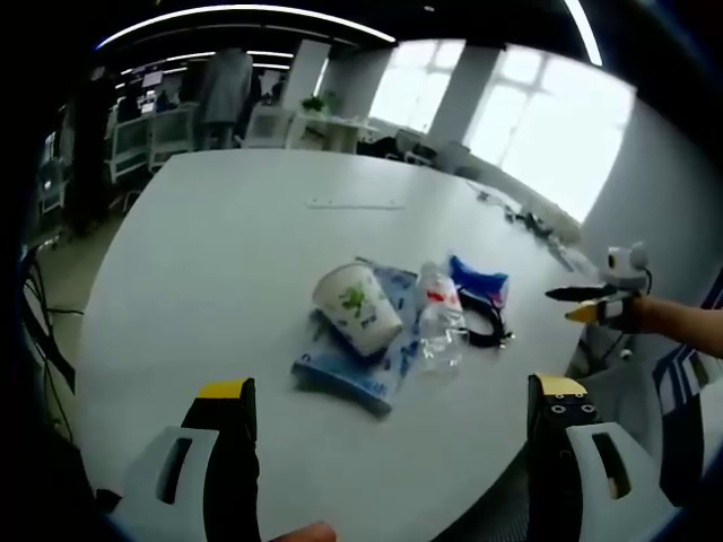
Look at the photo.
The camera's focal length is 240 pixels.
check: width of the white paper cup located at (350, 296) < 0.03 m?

no

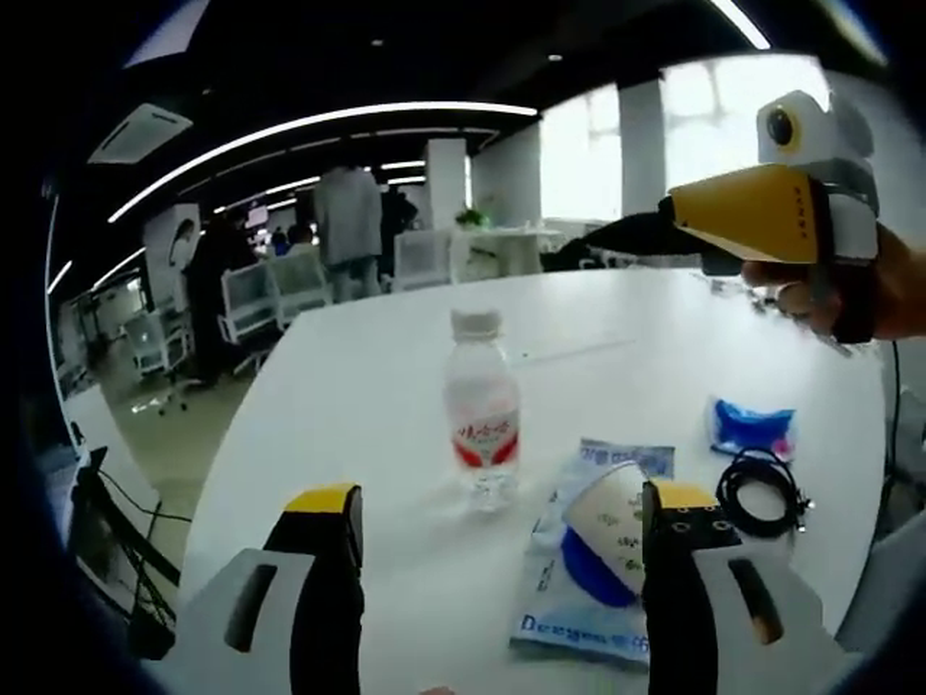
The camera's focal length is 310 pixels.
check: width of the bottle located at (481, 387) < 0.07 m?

yes

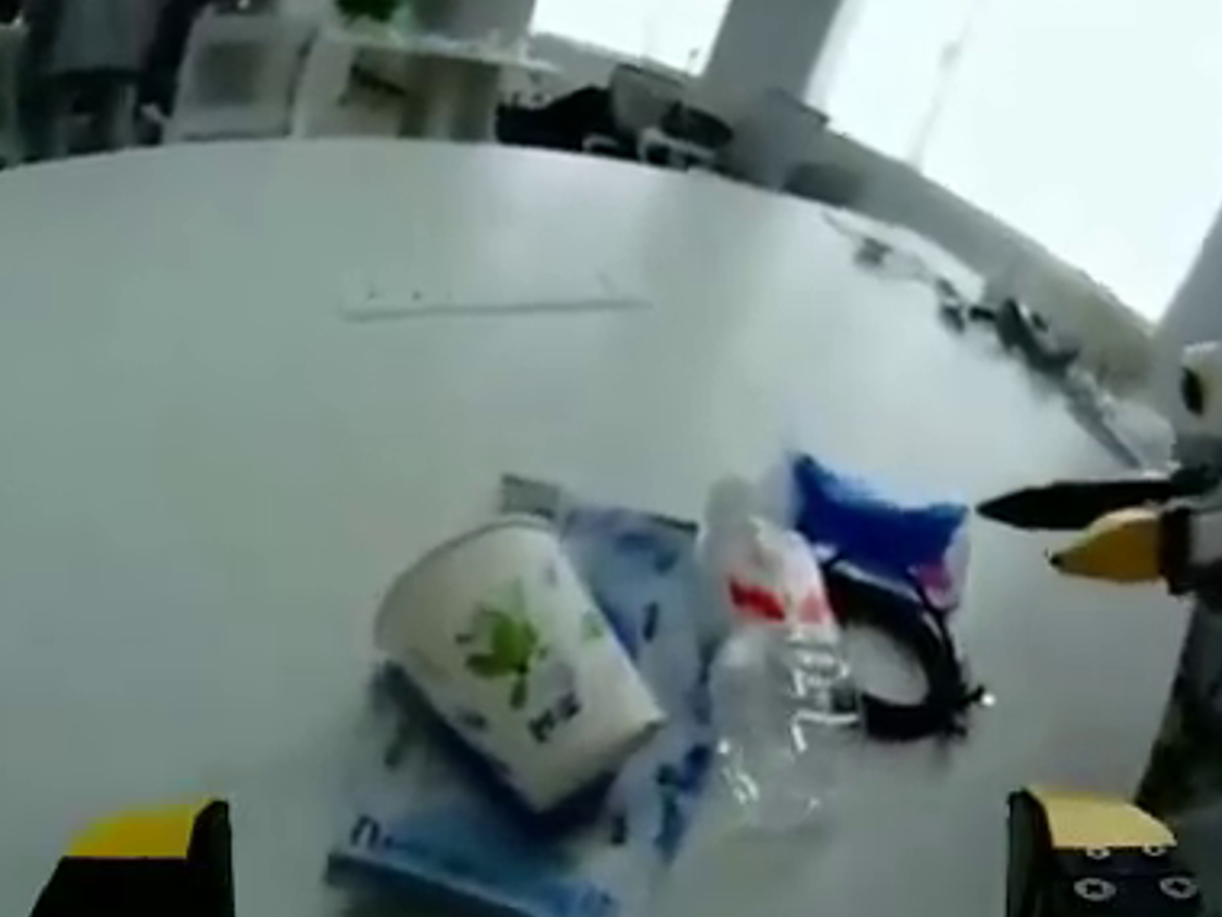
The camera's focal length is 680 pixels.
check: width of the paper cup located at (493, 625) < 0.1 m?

yes

